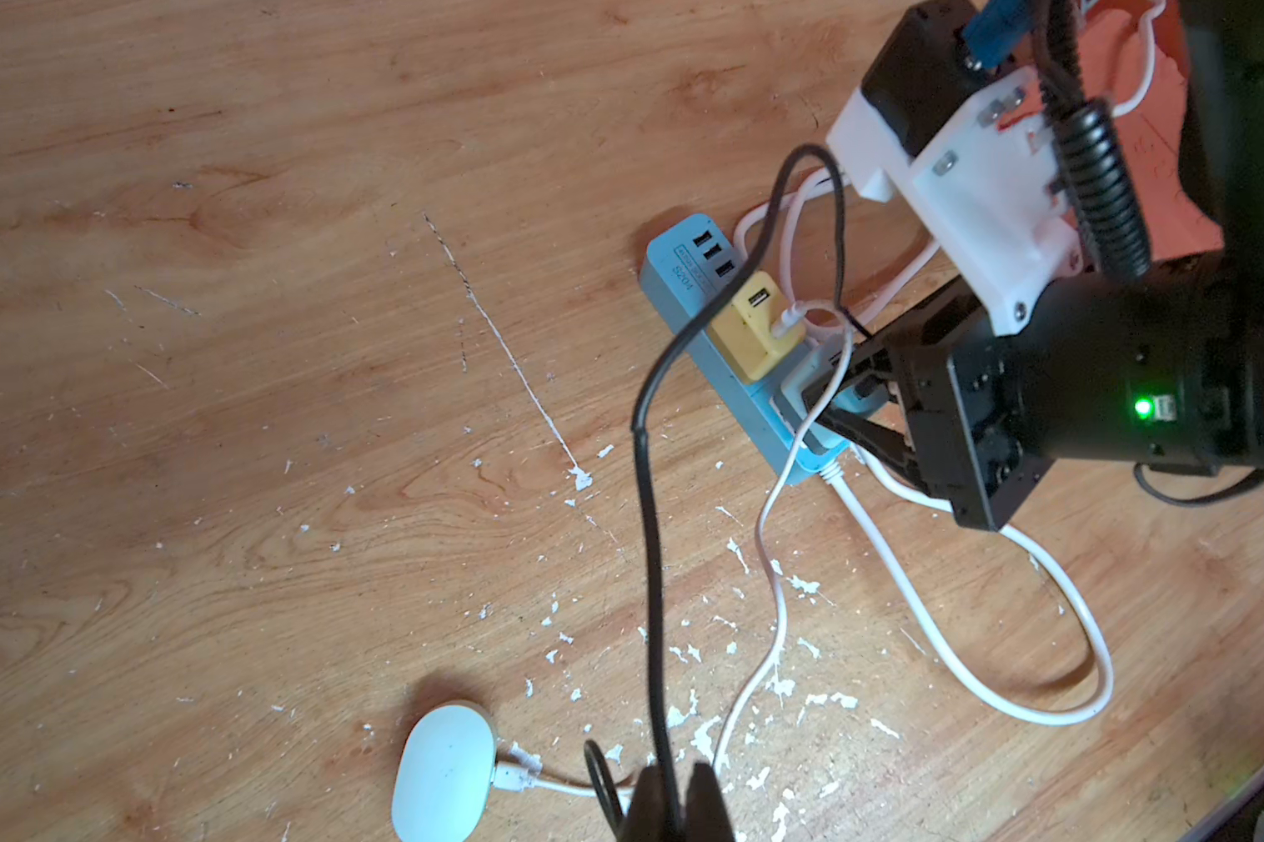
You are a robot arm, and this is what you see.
Q: Judging by the image, how wide do you think the yellow adapter at column 739, row 330 is?
A: 1.7 inches.
Q: what depth is the blue power strip at column 689, row 268 at
A: 13.0 inches.
Q: The yellow adapter at column 739, row 330 is how far from the camera?
A: 11.4 inches.
Q: what is distance between the blue power strip at column 689, row 268 and the yellow adapter at column 739, row 330
A: 2.5 inches.
